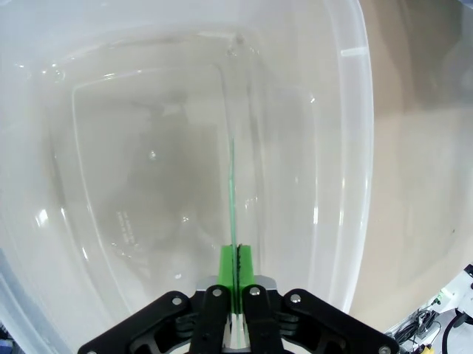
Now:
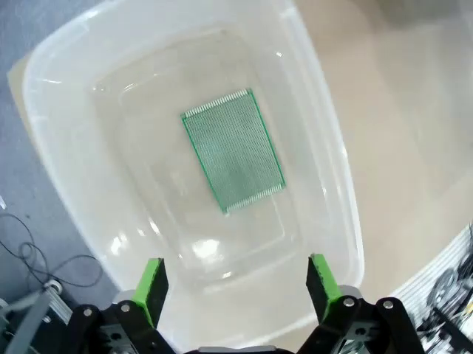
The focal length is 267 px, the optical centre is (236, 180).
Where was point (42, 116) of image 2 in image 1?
out of view
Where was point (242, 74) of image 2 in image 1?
[246, 103]
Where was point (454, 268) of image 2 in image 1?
[392, 333]
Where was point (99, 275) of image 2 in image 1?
hidden
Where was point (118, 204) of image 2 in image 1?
[47, 229]
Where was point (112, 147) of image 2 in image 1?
[51, 155]
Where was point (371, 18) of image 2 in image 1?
[406, 78]
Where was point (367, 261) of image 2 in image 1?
hidden
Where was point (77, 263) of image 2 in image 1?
hidden
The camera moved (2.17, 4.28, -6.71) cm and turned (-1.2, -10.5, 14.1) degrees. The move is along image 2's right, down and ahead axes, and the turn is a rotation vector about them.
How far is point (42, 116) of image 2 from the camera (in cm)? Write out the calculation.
Match in image 1: out of view, so can't triangulate
Estimated depth ≈ 15.4 cm
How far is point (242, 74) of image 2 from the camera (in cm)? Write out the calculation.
Match in image 1: (246, 103)
Lens distortion: too large to triangulate
Estimated depth ≈ 26.1 cm
